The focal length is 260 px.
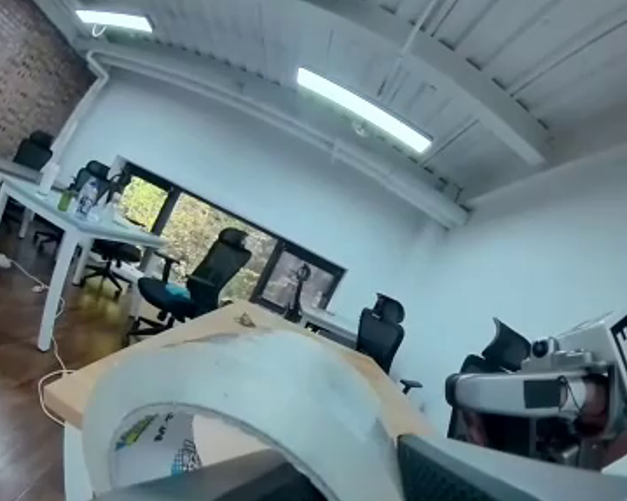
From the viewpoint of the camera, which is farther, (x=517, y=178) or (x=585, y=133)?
(x=517, y=178)

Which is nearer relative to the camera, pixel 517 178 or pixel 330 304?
pixel 517 178

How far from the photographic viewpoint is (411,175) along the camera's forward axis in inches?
102.03

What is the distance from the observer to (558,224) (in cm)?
123.7

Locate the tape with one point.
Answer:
(254, 391)

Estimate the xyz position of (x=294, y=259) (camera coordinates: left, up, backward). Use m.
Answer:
(0.235, -0.104, -3.260)

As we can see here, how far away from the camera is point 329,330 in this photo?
231.6 centimetres

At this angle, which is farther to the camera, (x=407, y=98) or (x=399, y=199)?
(x=399, y=199)

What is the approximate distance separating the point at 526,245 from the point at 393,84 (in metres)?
1.74

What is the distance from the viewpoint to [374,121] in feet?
6.39

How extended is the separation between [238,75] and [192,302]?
8.377 ft

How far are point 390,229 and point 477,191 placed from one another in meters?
1.11

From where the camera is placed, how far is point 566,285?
1.01 meters

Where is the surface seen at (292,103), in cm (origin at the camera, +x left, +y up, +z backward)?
(25.4, 156.6, -276.7)

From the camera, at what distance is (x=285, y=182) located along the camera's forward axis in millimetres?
3173

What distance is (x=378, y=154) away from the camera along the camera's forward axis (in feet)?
8.81

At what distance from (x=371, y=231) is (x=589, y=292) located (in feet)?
7.88

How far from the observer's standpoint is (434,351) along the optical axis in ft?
6.14
